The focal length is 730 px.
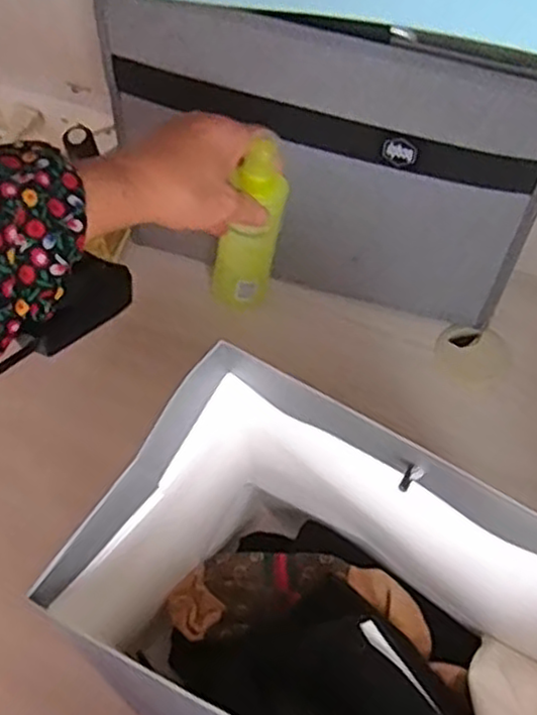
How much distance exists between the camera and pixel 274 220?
50.5 cm

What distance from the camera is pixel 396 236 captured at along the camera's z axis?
1.795 ft

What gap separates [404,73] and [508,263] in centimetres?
17.9

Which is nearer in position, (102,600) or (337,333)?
(102,600)

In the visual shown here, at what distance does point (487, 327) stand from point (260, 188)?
0.26 m

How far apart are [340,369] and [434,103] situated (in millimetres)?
248

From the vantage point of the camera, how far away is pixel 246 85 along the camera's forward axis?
487mm

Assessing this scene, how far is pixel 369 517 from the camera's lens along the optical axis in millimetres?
486

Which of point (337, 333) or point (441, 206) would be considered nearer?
point (441, 206)

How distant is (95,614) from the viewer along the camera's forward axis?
372 mm

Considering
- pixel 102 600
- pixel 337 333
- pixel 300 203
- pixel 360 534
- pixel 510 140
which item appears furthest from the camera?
pixel 337 333

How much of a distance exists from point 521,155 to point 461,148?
3.7 cm

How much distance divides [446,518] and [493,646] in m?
0.08

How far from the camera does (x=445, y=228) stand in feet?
1.70

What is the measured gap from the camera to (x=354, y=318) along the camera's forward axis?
63.4 cm

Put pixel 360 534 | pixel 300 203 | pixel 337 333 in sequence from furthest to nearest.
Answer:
pixel 337 333 > pixel 300 203 > pixel 360 534

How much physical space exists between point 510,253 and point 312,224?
15.2cm

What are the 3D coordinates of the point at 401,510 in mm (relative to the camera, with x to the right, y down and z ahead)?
(87, 100, 480)

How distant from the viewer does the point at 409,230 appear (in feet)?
1.76

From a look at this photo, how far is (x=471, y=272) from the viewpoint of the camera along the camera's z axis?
551 millimetres

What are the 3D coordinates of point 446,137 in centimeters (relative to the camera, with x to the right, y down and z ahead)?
(11.4, -14.1, 46.0)

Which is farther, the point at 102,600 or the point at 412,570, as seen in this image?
the point at 412,570

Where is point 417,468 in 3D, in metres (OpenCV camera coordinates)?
(0.065, 0.049, 0.321)
